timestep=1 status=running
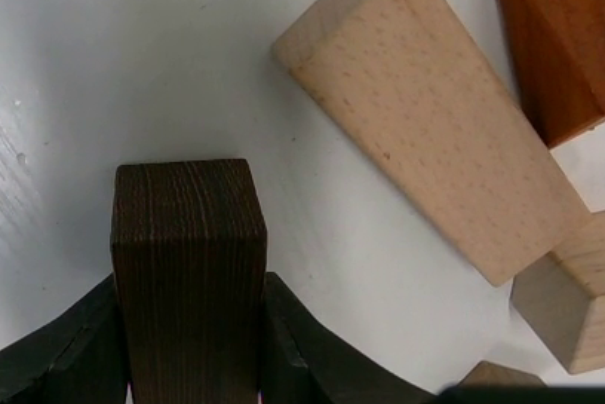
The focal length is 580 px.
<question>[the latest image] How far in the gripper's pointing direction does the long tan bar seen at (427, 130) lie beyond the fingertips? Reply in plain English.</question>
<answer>0.9 cm or so.</answer>
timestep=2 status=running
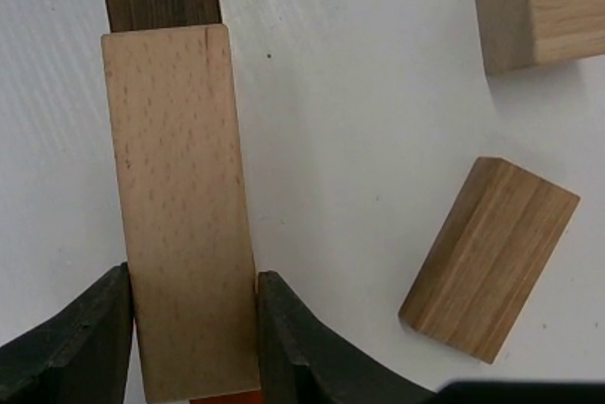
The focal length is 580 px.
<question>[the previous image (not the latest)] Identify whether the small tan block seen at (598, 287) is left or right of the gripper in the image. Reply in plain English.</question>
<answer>Right for the small tan block seen at (598, 287).</answer>
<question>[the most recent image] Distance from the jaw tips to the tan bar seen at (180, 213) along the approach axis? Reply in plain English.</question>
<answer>Close to 0.6 cm.</answer>
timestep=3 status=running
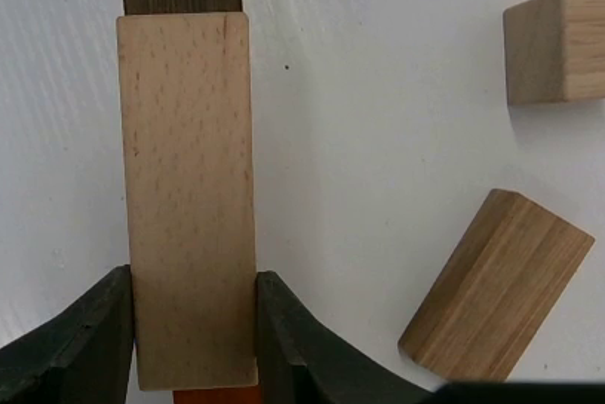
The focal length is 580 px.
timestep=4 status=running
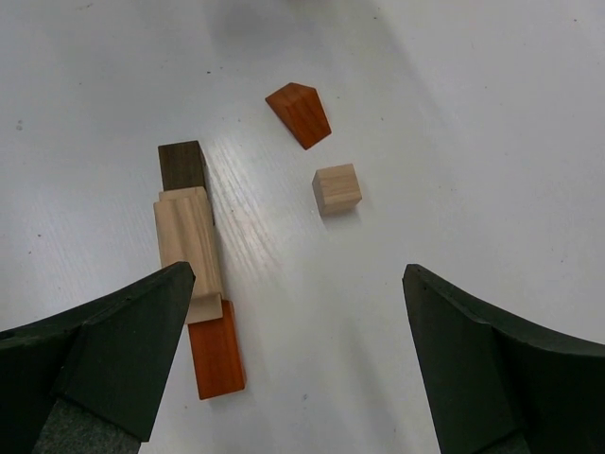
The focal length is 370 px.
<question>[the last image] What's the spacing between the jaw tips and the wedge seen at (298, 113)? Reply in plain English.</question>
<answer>Around 18.3 cm to the wedge seen at (298, 113).</answer>
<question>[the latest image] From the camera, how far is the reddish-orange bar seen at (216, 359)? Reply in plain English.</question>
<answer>About 24.3 cm from the camera.</answer>
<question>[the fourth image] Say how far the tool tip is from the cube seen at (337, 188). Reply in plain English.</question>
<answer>The fingertips are 14.1 cm from the cube seen at (337, 188).</answer>
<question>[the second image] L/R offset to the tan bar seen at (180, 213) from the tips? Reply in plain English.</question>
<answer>Approximately 0.3 cm left.</answer>
